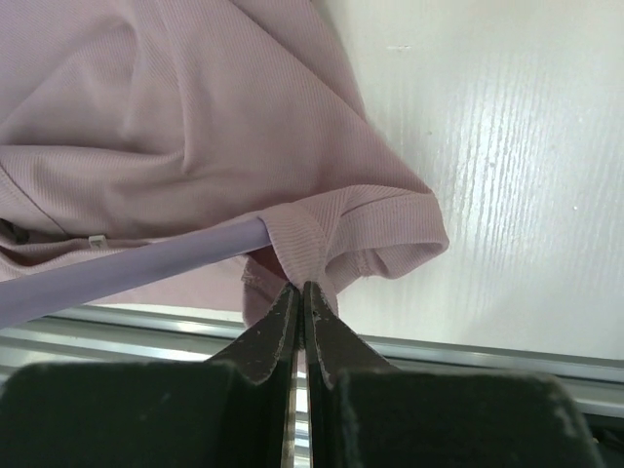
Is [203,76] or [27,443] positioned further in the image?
[203,76]

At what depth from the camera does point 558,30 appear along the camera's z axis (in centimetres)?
18.5

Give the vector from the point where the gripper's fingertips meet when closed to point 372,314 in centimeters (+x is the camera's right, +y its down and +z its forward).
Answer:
(4.3, 3.0, 10.0)

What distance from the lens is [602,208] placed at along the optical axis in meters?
0.203

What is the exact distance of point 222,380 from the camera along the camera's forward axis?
0.033 meters

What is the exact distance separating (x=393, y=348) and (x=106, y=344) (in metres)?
0.225

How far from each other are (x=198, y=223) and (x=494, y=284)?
0.182 metres

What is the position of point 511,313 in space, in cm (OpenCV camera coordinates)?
(12.1, 4.6, 23.0)

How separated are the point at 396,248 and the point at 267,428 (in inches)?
6.30

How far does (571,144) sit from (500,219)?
51mm

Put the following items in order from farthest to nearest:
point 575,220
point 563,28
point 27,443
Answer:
1. point 575,220
2. point 563,28
3. point 27,443

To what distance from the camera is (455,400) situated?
0.105 feet

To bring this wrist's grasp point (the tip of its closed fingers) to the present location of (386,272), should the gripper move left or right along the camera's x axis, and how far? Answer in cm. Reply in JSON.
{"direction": "right", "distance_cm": 4.5}

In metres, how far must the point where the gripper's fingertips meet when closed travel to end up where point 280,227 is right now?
0.030

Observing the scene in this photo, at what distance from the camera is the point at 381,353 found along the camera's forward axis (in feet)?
0.846

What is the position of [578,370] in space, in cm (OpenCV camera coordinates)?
(16.4, 8.2, 23.2)

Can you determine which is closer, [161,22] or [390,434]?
[390,434]

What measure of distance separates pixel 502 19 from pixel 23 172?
0.267 meters

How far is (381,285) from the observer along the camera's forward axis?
0.793ft

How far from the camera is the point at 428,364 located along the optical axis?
0.253 metres

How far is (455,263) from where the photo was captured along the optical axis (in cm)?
22.8

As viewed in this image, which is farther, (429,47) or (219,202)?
(219,202)

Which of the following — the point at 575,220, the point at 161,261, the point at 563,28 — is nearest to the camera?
the point at 161,261

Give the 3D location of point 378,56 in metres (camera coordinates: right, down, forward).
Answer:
(0.036, -0.098, 0.205)

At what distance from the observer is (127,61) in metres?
0.213

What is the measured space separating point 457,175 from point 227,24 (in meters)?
0.143

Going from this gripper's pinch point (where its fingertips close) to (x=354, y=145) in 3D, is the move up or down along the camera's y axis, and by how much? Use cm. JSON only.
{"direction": "up", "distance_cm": 6.9}
